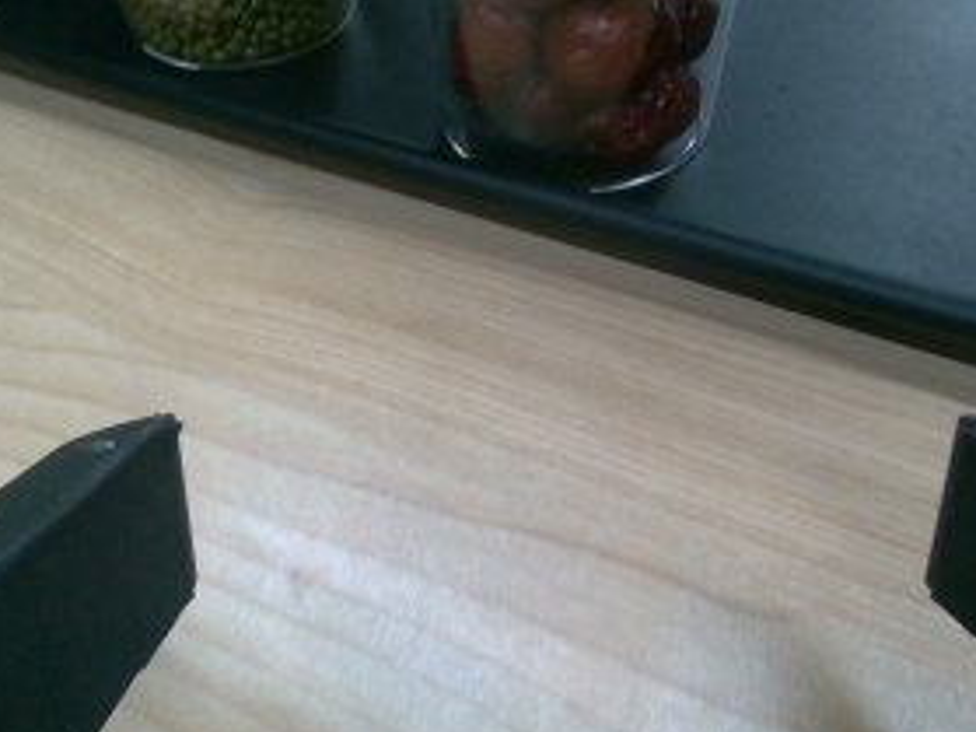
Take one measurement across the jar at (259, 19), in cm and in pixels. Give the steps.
True size ≈ 5.8 cm
Opposite edges: (127, 19), (348, 19)
Size in the image = 348 - 127 = 221 px
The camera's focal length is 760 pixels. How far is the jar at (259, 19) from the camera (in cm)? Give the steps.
Distance from the camera = focal length × true size / size in the image = 760 × 5.8 / 221 = 19.9 cm
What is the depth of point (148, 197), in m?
0.183
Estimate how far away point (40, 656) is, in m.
0.062
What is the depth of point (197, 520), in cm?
12.8
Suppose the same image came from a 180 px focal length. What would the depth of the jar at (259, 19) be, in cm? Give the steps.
Distance from the camera = focal length × true size / size in the image = 180 × 5.8 / 221 = 4.7 cm
